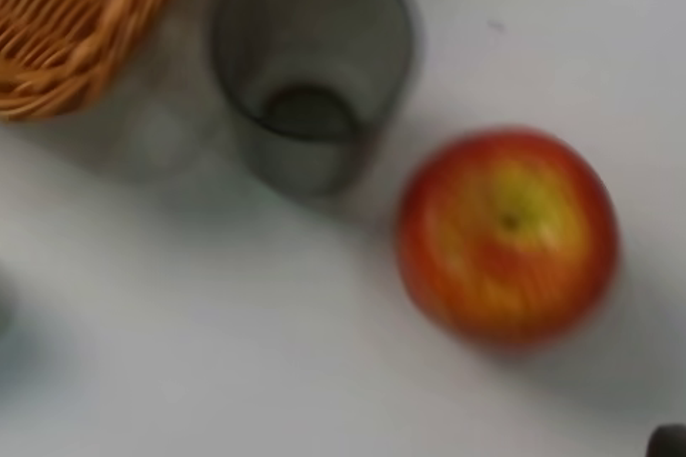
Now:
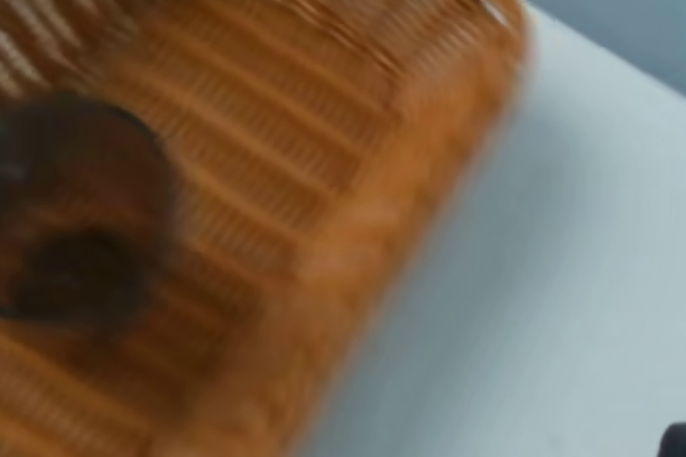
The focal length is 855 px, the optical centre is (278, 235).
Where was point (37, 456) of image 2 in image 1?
[31, 9]
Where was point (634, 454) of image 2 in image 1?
[604, 37]
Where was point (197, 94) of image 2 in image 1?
out of view
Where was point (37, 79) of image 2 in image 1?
out of view
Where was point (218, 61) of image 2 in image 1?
out of view
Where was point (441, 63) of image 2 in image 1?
out of view
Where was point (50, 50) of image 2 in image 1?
out of view
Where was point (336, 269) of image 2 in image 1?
out of view
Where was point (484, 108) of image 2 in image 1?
out of view
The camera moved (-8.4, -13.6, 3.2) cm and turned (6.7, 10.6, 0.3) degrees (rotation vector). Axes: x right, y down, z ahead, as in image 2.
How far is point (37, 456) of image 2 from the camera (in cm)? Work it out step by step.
Match in image 1: (31, 9)
Lens distortion: small
Corrected for the turn = (31, 9) rotated by (-6.7, -10.6, -0.3) degrees = (-145, 103)
Parallax in y = 103 − 456 = -353 px
Pixels from centre = 103 − 235 = -132 px
Depth = (focal length × move down − pixels from centre × move ahead) / parallax = (855 × (-13.6) − (-132) × 3.2) / (-353) = (-11628 − (-422.4)) / (-353) = -11205.6 / (-353) = 31.7 cm
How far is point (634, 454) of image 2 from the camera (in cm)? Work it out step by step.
Match in image 1: (604, 37)
Lens distortion: small
Corrected for the turn = (604, 37) rotated by (-6.7, -10.6, -0.3) degrees = (428, 146)
Parallax in y = 146 − 454 = -308 px
Pixels from centre = 146 − 235 = -89 px
Depth = (focal length × move down − pixels from centre × move ahead) / parallax = (855 × (-13.6) − (-89) × 3.2) / (-308) = (-11628 − (-284.8)) / (-308) = -11343.2 / (-308) = 36.8 cm
